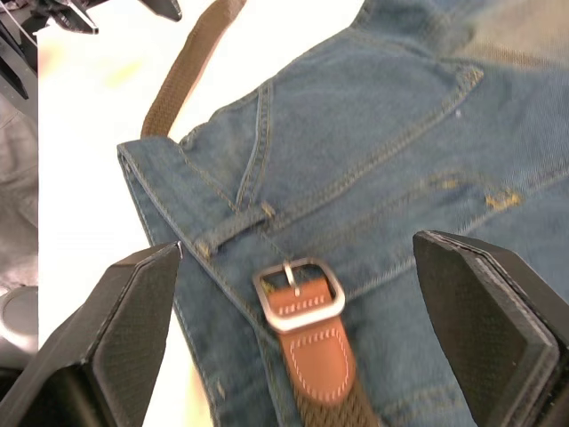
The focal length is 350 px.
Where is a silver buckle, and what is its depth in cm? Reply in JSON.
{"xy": [283, 324], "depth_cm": 15.9}
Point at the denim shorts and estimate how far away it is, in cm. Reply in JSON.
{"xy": [410, 124], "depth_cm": 24.8}
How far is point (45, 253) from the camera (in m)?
0.263
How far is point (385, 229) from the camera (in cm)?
21.0
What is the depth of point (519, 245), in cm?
19.4
